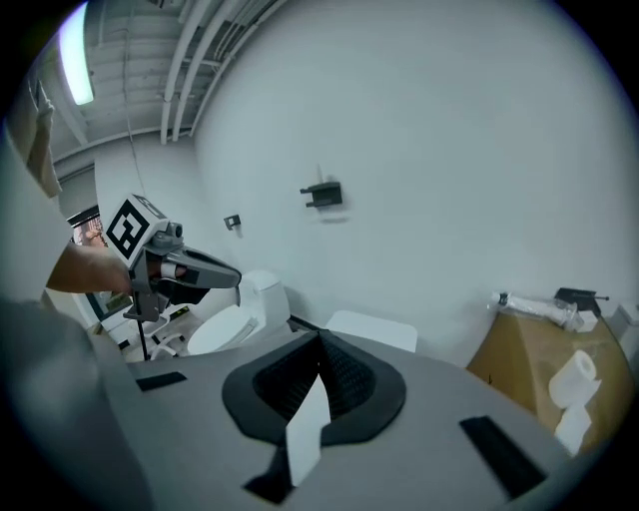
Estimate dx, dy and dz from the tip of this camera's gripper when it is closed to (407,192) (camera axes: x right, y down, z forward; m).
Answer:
(0.330, -0.297, 0.386)

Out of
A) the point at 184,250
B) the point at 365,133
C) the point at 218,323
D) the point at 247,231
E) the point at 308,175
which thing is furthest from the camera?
the point at 247,231

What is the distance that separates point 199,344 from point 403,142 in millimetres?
1400

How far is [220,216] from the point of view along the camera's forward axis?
166.2cm

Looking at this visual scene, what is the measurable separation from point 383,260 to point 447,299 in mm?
335

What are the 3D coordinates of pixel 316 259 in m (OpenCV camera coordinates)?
(-0.030, 0.014, 0.913)

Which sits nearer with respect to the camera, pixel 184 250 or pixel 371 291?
pixel 184 250

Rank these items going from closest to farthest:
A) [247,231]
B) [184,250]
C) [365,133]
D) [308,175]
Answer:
1. [184,250]
2. [365,133]
3. [308,175]
4. [247,231]

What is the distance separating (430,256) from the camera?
1.716 feet

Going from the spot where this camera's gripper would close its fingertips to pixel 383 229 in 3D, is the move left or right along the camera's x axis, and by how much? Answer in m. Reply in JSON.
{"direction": "right", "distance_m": 0.272}

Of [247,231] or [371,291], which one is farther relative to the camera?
[247,231]

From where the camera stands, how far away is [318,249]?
0.871 meters

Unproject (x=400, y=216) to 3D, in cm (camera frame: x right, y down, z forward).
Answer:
(31.4, -16.4, 54.3)

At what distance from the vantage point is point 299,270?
105.7 cm

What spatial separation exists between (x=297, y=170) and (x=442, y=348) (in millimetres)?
1236

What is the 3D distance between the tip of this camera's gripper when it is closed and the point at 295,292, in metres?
1.142

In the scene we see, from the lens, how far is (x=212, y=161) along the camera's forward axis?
1.343m

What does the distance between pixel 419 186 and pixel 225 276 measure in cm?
62.6

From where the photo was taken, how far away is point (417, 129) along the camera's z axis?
1.231 ft

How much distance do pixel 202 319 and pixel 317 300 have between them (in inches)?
56.30

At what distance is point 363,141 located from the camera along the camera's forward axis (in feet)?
1.651

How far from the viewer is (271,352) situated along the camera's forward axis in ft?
0.242

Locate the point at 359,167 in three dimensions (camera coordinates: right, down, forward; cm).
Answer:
(16.1, -37.4, 55.9)

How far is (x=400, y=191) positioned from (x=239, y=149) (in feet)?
4.082

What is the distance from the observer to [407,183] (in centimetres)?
47.9

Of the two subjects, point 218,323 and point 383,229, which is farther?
point 218,323

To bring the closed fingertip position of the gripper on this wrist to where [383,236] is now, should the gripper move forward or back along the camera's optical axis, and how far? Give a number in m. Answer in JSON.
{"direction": "forward", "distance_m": 0.509}
